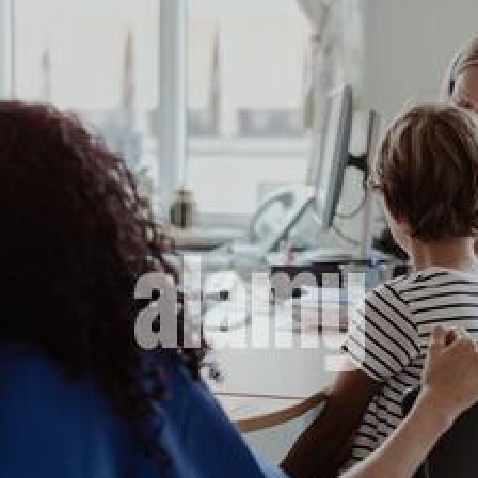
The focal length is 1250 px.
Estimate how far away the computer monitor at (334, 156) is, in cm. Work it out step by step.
Edge pixels: (345, 84), (324, 228)
Actual size ≈ 32.3 cm
Size in the image = sqrt((345 - 324)^2 + (228 - 84)^2) = 146 px
Distance from the camera = focal length * actual size / size in the image = 1250 * 32.3 / 146 = 276.5 cm
